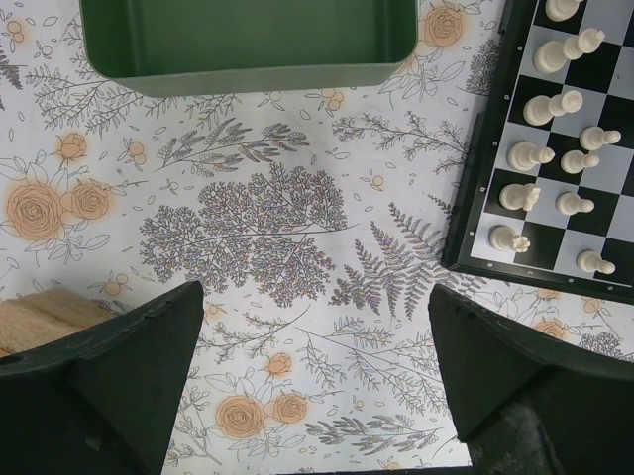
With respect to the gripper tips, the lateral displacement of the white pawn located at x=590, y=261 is 19.8 centimeters to the right.
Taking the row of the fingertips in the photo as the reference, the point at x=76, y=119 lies above it.
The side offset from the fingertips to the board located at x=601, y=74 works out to 19.3 centimeters to the right.
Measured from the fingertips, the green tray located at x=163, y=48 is 21.5 centimeters away.
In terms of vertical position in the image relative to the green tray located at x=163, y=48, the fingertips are further down.
